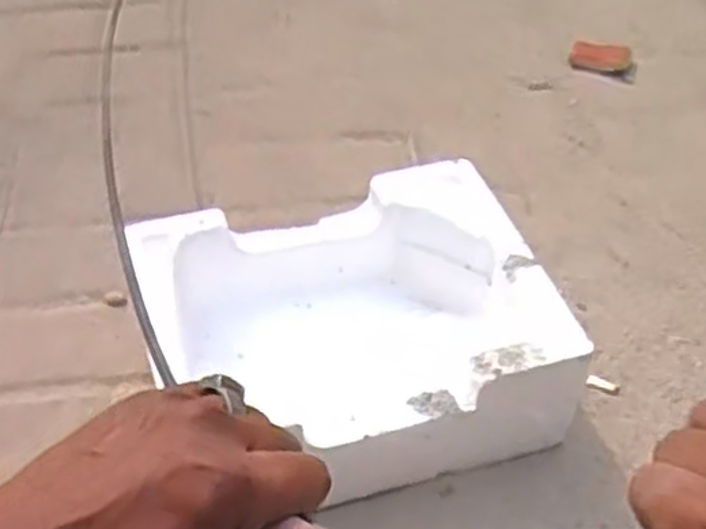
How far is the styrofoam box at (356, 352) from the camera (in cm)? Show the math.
Endpoints: (174, 376), (550, 278)
Real size ~ 31.7 cm
Apparent size = sqrt((550 - 174)**2 + (376 - 278)**2) = 389 px
Focal length ~ 930 px
Distance = focal length * real size / apparent size = 930 * 31.7 / 389 = 75.8 cm
